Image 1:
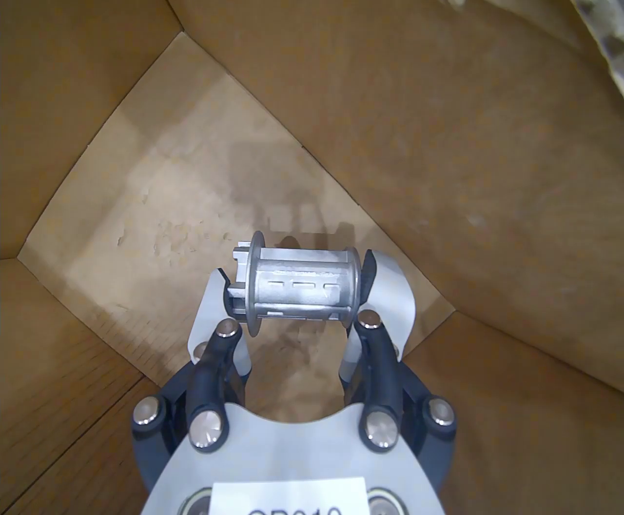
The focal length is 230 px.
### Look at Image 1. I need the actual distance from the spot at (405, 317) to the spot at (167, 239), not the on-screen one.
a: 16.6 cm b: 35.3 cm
a

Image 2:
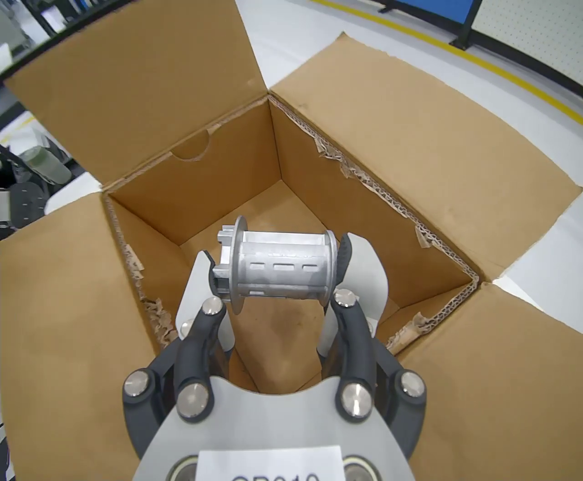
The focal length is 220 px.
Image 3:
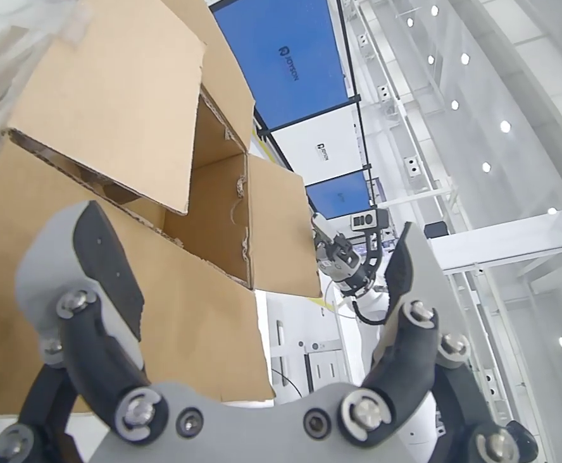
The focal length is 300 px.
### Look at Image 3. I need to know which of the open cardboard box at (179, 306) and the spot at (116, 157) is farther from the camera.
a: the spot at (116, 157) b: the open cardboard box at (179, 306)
b

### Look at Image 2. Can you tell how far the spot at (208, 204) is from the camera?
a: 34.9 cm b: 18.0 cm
a

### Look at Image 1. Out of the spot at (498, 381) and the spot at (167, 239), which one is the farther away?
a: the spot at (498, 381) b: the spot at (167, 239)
b

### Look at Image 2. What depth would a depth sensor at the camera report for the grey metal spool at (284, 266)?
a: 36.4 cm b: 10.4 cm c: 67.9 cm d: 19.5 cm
b

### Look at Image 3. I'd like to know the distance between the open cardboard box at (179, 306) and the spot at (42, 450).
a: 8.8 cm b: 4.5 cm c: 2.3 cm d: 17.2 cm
d

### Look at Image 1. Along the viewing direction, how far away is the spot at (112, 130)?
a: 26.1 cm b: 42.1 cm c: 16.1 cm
c

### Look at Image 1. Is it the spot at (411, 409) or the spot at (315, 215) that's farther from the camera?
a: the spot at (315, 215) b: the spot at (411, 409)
a

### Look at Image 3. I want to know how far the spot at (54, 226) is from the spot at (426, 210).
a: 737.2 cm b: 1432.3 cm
a

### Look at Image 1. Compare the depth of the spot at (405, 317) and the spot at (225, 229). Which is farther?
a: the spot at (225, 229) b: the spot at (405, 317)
a

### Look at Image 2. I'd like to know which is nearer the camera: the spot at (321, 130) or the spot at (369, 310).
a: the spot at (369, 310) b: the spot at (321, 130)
a

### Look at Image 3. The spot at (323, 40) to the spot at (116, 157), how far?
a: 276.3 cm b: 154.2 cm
a

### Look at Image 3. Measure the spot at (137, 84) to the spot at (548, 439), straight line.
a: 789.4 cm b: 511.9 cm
a

